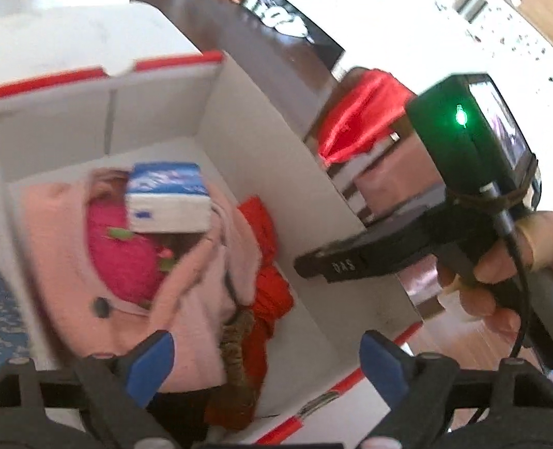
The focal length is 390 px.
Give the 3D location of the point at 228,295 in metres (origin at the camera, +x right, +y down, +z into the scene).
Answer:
(-0.028, 0.042, 0.223)

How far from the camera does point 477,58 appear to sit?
4.647 ft

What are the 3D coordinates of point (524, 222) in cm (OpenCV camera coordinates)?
(11.4, -0.2, 15.1)

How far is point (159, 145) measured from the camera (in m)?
0.360

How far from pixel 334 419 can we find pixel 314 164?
199 mm

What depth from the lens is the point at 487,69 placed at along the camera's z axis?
140.3 centimetres

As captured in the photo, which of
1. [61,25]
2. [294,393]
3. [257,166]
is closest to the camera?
[294,393]

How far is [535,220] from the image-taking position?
15.0cm

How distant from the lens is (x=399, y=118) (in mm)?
609

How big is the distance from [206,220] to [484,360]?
155.4cm

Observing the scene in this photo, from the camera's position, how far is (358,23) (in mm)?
1764

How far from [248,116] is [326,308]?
0.556 feet

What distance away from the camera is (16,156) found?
25.5 centimetres

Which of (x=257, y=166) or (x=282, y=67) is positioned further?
(x=282, y=67)

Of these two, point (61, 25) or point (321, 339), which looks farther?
point (61, 25)

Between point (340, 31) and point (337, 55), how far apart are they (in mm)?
153

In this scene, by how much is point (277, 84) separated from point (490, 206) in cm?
179.3

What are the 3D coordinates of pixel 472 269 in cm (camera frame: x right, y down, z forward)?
(10.3, 2.2, 18.3)

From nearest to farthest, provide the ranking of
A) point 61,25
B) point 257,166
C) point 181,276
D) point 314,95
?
point 181,276, point 257,166, point 61,25, point 314,95

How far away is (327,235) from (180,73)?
0.182 m

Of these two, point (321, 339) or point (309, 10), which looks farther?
point (309, 10)

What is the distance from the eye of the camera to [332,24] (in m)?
1.885

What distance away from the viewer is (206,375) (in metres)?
0.187
